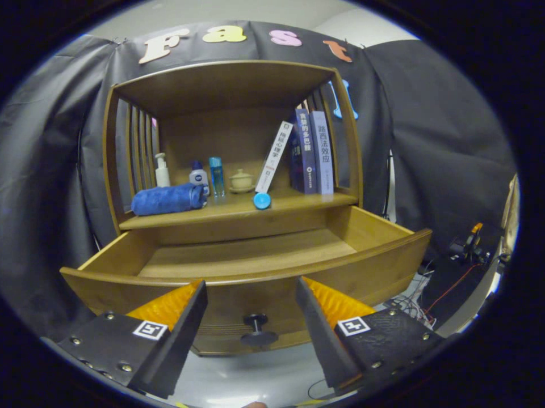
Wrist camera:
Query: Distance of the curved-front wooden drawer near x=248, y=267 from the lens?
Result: 34.9 centimeters
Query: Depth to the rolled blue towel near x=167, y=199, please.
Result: 36.3 centimeters
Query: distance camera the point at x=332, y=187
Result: 46.5 centimeters
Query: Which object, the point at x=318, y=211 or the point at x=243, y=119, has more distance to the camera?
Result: The point at x=243, y=119
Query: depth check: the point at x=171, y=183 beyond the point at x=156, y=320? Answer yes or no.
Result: Yes
